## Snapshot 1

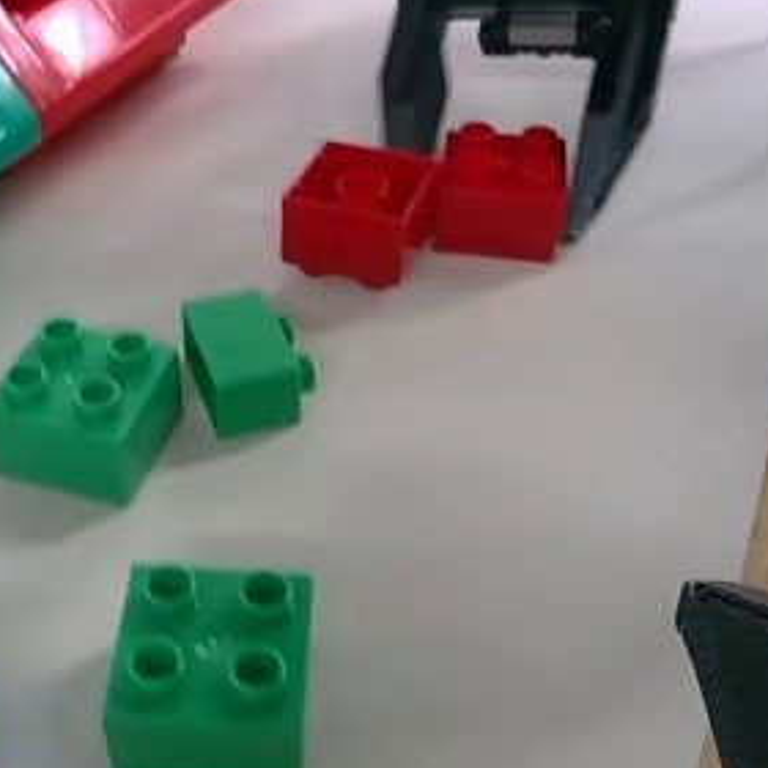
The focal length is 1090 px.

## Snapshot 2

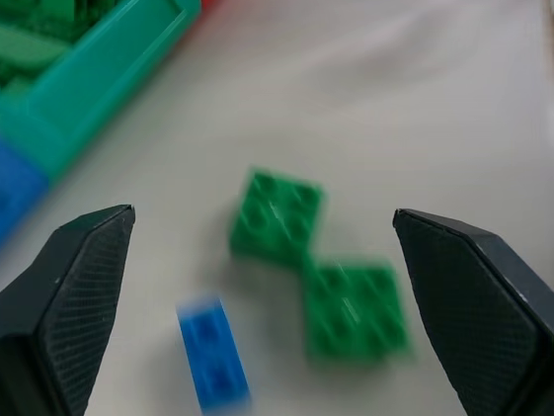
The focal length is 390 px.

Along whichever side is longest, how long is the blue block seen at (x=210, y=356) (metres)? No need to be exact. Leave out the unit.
0.04
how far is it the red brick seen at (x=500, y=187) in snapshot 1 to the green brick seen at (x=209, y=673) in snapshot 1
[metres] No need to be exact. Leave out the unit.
0.16
